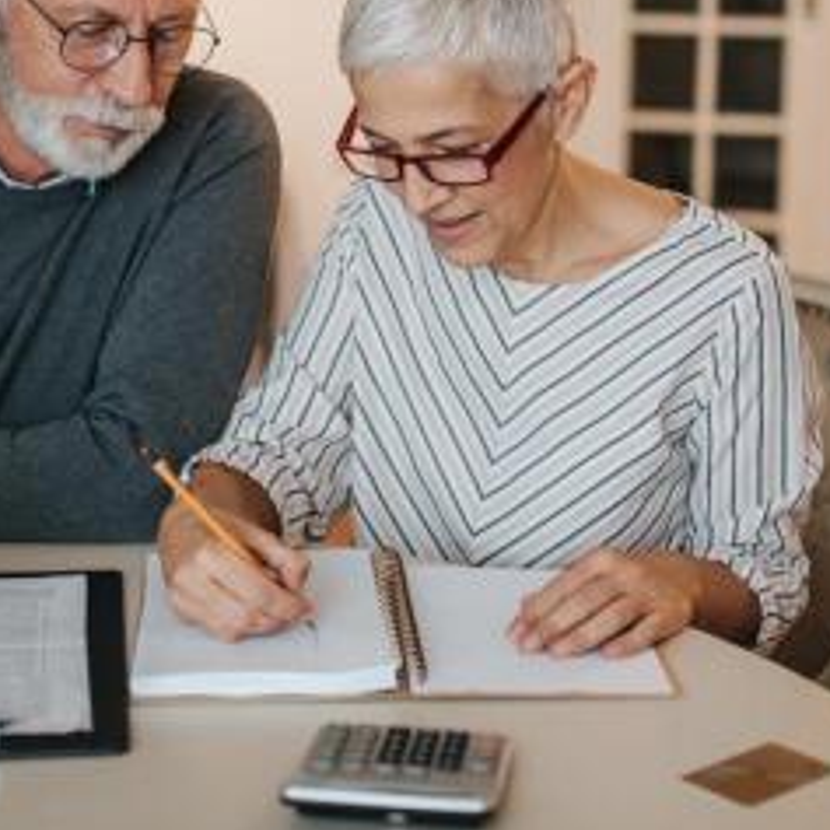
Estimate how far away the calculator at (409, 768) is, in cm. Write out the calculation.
Endpoints: (294, 768), (509, 784)
Real size ≈ 13.3 cm
Size in the image = sqrt((509 - 294)^2 + (784 - 768)^2) = 216 px
Focal length ≈ 2190 px
Distance from the camera = focal length * real size / size in the image = 2190 * 13.3 / 216 = 134.8 cm
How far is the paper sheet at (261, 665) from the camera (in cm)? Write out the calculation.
Endpoints: (132, 656), (398, 656)
Real size ≈ 19.3 cm
Size in the image = 398 - 132 = 266 px
Distance from the camera = focal length * real size / size in the image = 2190 * 19.3 / 266 = 158.9 cm
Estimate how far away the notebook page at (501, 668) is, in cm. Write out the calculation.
Endpoints: (420, 685), (675, 685)
Real size ≈ 18.7 cm
Size in the image = 675 - 420 = 255 px
Distance from the camera = focal length * real size / size in the image = 2190 * 18.7 / 255 = 160.6 cm
